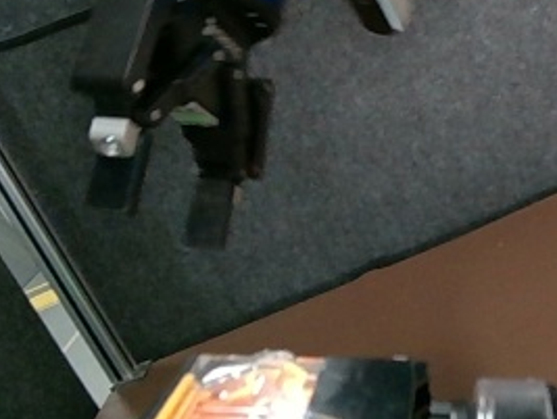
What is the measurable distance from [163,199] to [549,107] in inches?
27.09

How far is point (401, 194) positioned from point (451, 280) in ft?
0.684

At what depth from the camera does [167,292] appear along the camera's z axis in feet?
4.995

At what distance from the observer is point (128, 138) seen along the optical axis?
0.403m

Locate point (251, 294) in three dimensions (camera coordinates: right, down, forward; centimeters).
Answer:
(-4.3, 15.1, 149.9)

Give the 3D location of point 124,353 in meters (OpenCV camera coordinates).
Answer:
(-0.262, 0.250, 1.518)

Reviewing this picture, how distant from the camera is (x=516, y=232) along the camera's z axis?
129.2cm

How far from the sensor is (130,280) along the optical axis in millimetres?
1527

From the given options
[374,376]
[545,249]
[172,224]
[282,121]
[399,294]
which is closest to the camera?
[374,376]

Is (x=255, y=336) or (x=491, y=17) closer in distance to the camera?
(x=491, y=17)

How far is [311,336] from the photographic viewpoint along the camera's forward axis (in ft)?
4.273

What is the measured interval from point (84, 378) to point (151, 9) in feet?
4.055

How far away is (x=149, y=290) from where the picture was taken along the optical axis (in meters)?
1.527

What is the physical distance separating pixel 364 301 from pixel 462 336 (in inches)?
10.10

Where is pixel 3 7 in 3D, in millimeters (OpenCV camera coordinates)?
(-451, -340, 1421)

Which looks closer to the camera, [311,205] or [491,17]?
[491,17]

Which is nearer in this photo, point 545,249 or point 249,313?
point 545,249

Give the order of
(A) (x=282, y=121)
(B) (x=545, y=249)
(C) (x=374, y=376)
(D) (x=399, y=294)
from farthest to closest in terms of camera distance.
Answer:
1. (A) (x=282, y=121)
2. (D) (x=399, y=294)
3. (B) (x=545, y=249)
4. (C) (x=374, y=376)

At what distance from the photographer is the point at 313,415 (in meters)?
0.131

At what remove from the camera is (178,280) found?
4.965 ft

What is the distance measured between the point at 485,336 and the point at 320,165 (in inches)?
18.44

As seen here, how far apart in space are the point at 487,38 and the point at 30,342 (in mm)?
916

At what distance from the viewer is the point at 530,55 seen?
1293mm
